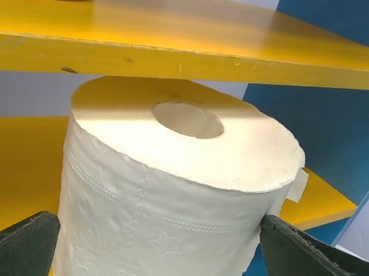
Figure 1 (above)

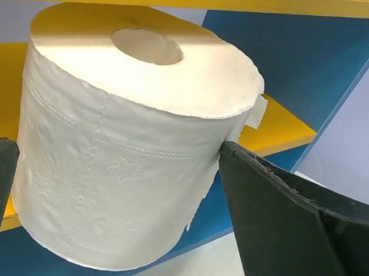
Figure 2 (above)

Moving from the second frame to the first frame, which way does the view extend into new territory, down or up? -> up
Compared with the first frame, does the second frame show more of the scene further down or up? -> down
